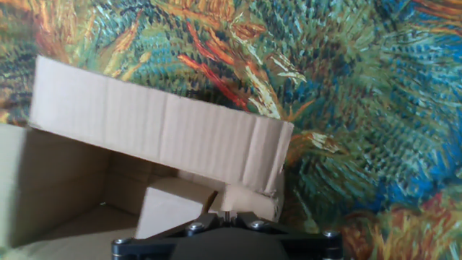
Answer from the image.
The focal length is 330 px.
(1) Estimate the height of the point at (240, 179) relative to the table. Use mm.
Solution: 143 mm
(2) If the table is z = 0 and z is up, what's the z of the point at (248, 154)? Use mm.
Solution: 147 mm
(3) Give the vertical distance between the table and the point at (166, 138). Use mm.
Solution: 147 mm
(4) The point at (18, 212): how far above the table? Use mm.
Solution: 130 mm
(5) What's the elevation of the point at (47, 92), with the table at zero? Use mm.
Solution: 144 mm
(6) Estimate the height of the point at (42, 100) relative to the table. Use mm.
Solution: 143 mm
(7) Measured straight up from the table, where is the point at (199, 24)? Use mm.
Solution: 0 mm
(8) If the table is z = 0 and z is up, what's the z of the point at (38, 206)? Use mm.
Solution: 109 mm
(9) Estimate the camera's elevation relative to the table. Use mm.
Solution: 366 mm
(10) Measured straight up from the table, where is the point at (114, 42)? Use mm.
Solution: 0 mm
